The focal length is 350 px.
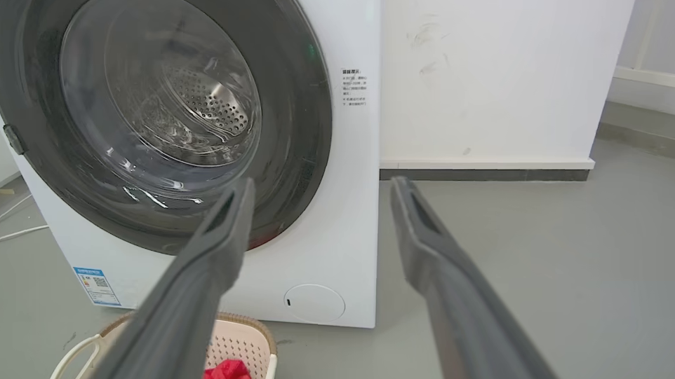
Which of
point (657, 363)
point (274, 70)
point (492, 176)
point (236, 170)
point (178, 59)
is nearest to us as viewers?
point (274, 70)

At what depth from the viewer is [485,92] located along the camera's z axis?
39.41 inches

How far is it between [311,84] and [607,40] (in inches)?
37.55

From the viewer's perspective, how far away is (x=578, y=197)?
1.056 metres

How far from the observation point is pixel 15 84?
0.432 metres

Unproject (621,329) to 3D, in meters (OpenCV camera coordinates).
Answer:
(0.546, 0.270, 0.692)

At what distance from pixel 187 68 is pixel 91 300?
0.576 metres

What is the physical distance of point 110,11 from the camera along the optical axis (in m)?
0.415

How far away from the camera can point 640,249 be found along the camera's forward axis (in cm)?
87.0

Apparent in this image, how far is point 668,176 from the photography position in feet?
3.723

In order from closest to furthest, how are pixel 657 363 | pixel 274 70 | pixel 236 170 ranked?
1. pixel 274 70
2. pixel 236 170
3. pixel 657 363

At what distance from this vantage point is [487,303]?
0.236ft

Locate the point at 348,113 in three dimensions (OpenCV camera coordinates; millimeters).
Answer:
(13, -99, 446)

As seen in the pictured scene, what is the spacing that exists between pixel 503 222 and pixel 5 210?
1.615 m

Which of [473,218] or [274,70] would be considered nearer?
[274,70]

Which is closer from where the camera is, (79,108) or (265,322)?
(79,108)

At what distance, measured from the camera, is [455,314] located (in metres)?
0.072

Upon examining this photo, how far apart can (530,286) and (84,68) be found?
0.941m

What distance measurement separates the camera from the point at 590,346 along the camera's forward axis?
0.667 metres

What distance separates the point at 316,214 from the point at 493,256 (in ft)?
1.786

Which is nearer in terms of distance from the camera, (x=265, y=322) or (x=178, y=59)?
(x=178, y=59)

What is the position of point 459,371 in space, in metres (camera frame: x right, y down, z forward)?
(0.023, 0.034, 0.067)

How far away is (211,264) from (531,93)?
1.123 m
